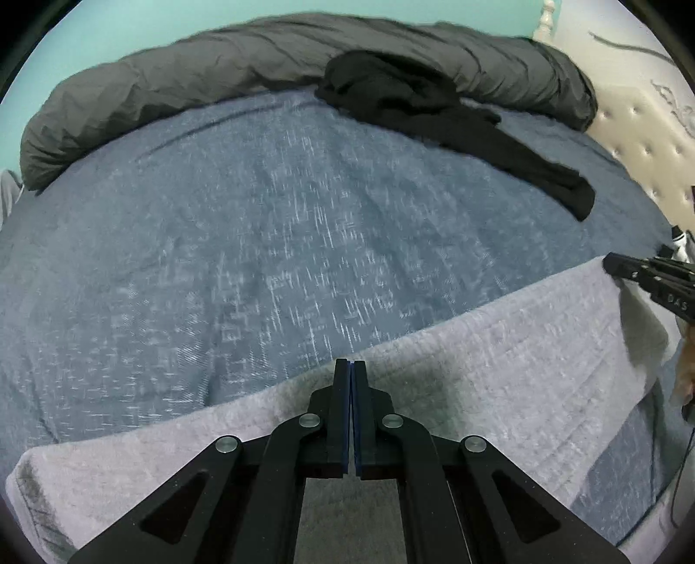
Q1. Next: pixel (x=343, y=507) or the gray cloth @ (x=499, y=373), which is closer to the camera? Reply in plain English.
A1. Pixel (x=343, y=507), it seems.

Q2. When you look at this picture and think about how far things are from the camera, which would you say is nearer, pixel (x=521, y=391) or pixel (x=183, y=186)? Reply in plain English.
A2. Pixel (x=521, y=391) is nearer.

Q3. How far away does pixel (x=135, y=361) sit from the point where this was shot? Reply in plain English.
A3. Maybe 4.4 inches.

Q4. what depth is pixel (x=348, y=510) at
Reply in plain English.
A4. About 3.5 inches from the camera.

